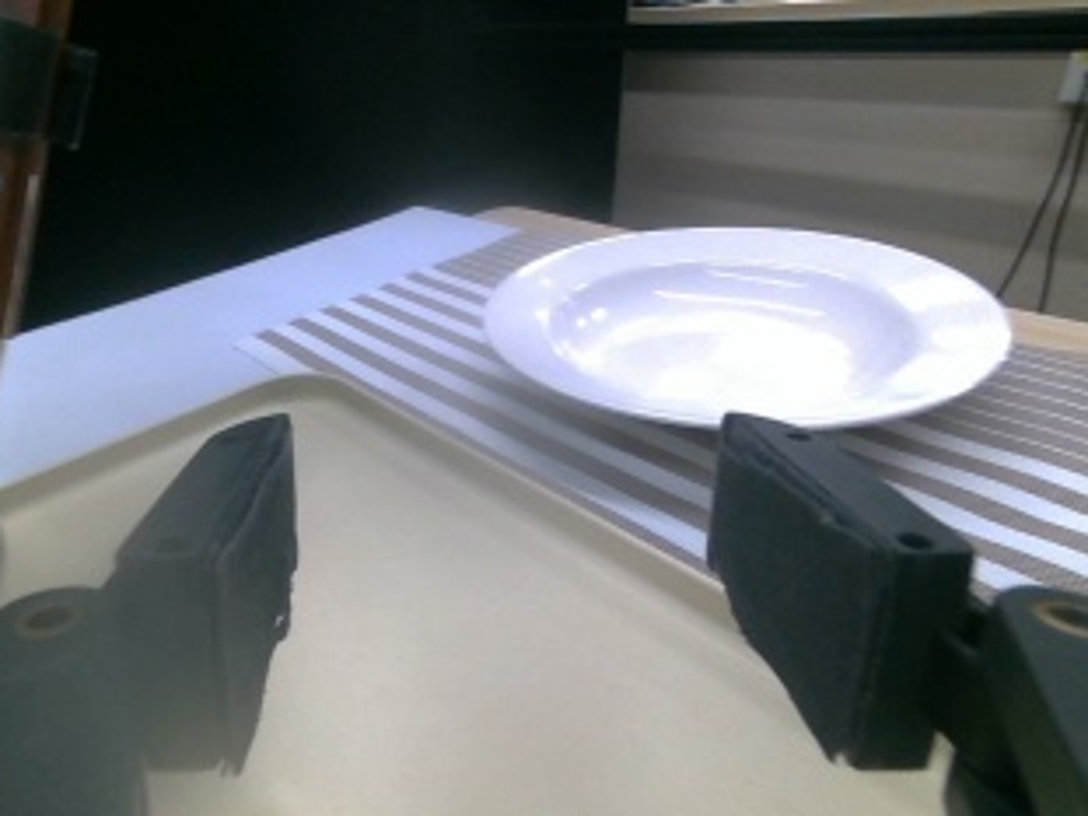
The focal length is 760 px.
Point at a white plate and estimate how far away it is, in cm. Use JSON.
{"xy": [820, 330], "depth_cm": 35.5}
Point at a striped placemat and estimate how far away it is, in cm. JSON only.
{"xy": [1037, 464], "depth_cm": 27.0}
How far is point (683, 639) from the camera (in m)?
0.215
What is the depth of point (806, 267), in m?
0.379
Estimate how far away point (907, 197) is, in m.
1.321
